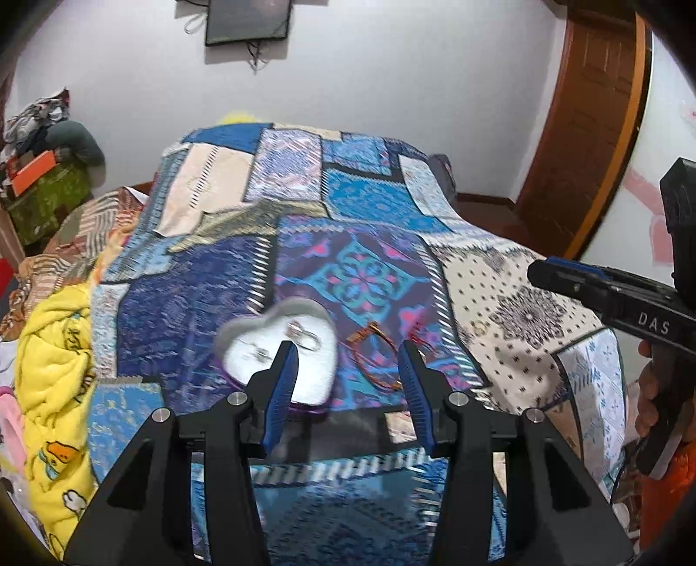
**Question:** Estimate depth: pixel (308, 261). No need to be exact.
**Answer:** Approx. 29 cm

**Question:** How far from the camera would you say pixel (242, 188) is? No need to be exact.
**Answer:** Approx. 52 cm

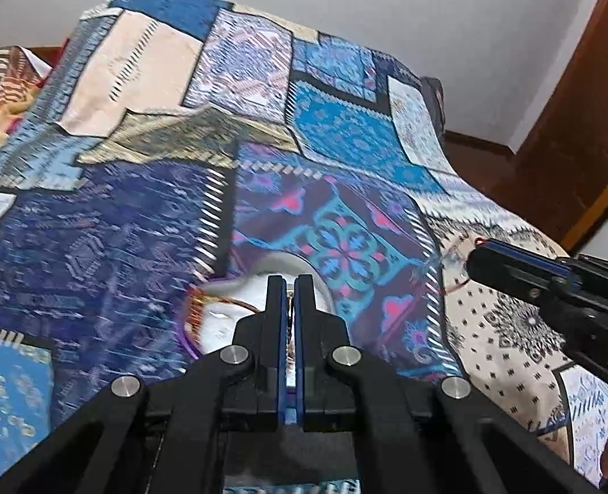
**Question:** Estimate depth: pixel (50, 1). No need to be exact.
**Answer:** Approx. 86 cm

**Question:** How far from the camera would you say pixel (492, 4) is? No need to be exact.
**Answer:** Approx. 121 cm

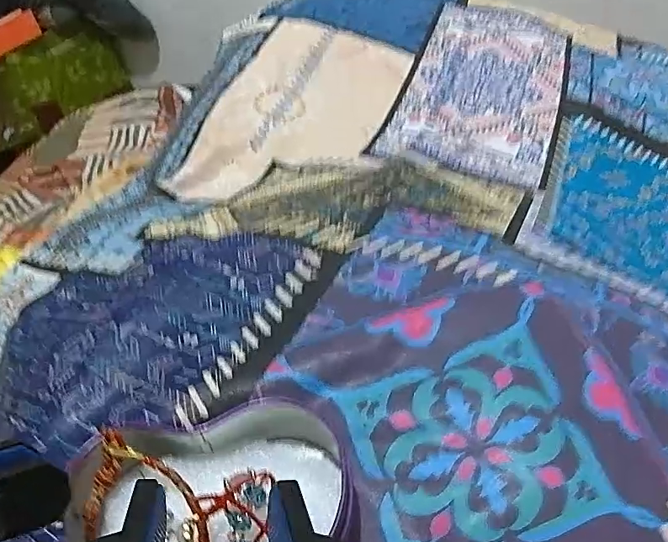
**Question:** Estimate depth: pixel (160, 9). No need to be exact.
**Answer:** Approx. 145 cm

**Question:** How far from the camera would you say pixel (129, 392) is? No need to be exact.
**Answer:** Approx. 22 cm

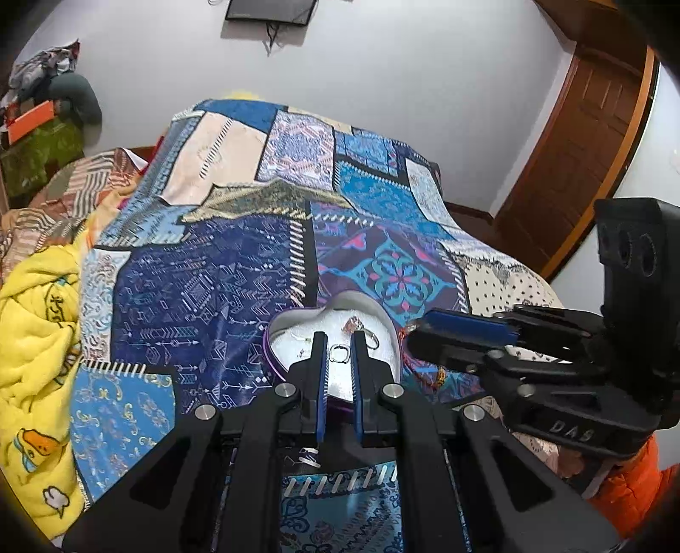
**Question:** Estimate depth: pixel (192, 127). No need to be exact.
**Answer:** Approx. 42 cm

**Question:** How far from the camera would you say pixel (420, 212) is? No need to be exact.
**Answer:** Approx. 61 cm

